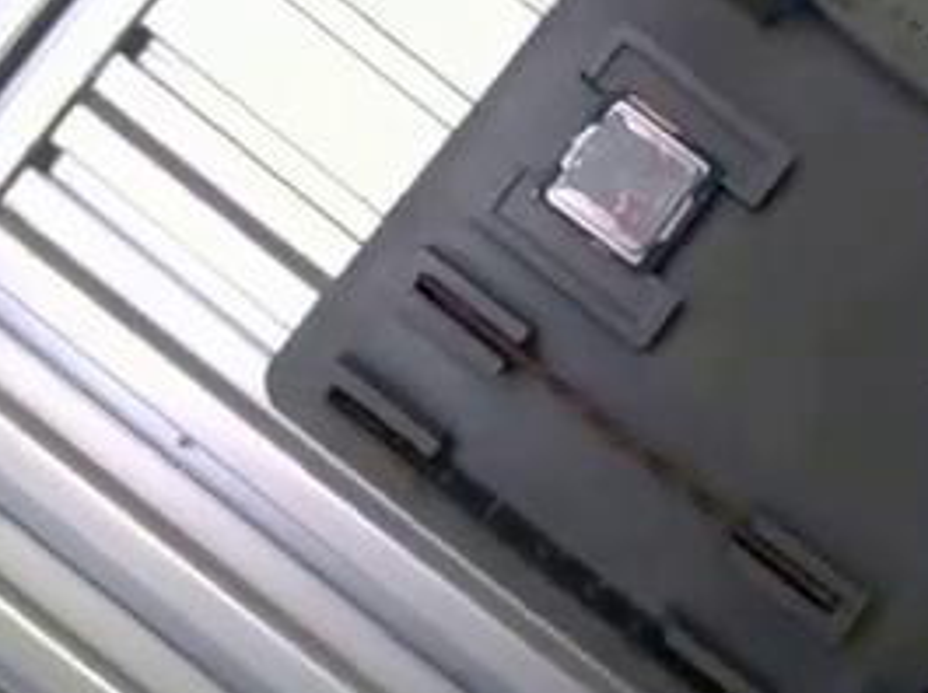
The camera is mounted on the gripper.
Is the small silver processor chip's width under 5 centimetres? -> Yes.
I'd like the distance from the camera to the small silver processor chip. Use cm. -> Around 35.6 centimetres.
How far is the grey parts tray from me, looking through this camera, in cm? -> The grey parts tray sits about 36.8 centimetres away.
